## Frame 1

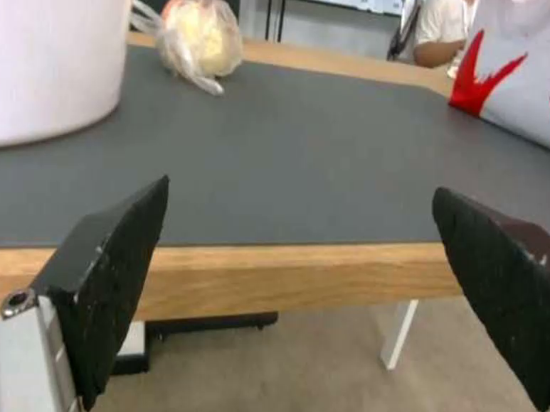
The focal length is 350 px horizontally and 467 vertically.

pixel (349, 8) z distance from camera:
116.9 inches
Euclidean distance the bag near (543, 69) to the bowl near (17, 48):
19.1 inches
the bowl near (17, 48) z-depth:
6.7 inches
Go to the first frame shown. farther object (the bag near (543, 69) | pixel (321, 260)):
the bag near (543, 69)
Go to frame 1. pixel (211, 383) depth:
40.7 inches
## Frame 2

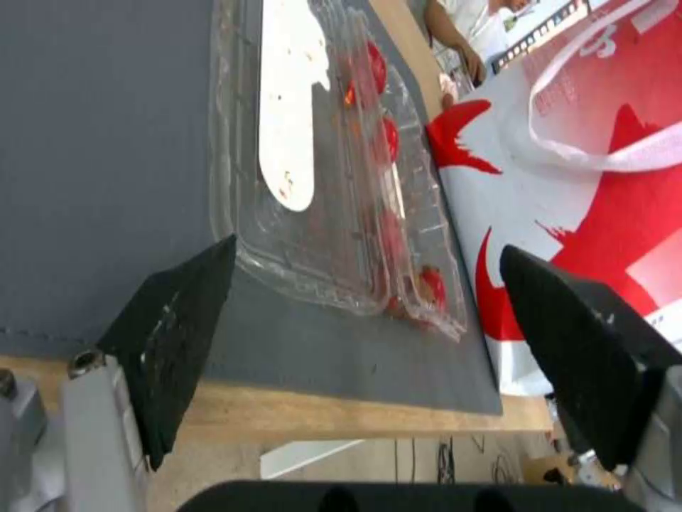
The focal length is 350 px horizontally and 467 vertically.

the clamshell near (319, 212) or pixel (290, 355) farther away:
the clamshell near (319, 212)
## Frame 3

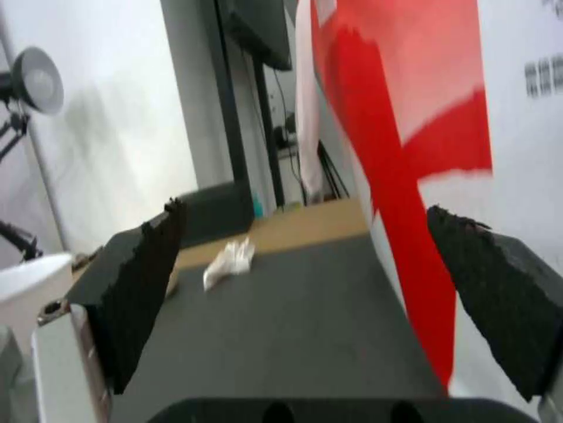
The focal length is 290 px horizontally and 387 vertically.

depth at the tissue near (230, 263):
20.1 inches
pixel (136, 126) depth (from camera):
34.4 inches
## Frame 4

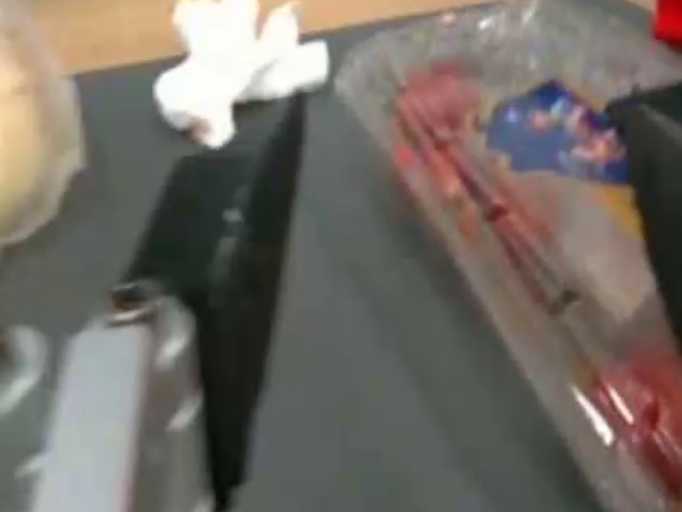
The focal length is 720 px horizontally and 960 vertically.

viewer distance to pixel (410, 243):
10.5 inches
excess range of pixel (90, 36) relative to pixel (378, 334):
7.5 inches
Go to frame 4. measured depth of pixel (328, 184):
11.8 inches
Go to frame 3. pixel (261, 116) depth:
58.3 inches
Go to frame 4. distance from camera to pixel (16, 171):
9.7 inches
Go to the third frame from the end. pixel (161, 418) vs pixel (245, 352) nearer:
pixel (161, 418)
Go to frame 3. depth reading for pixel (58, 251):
38.6 inches
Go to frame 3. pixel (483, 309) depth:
3.6 inches
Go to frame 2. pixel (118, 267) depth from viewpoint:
3.9 inches
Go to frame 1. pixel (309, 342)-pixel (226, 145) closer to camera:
pixel (226, 145)
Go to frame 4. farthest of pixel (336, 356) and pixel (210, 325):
pixel (336, 356)
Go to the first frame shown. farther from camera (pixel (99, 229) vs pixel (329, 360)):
pixel (329, 360)
